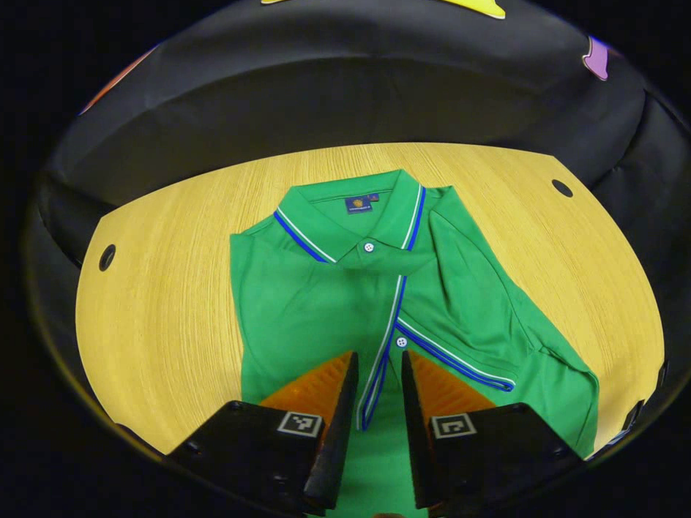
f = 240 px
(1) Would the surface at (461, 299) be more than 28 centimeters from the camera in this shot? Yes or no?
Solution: no
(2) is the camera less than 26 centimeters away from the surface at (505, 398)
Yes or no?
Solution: yes
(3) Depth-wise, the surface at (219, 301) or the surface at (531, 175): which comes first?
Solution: the surface at (219, 301)
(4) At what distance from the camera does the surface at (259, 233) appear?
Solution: 25.5 centimeters
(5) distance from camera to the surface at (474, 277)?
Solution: 19.2 centimeters
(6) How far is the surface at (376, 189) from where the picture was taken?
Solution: 27.5 centimeters
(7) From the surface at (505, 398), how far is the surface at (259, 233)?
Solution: 31.6 centimeters
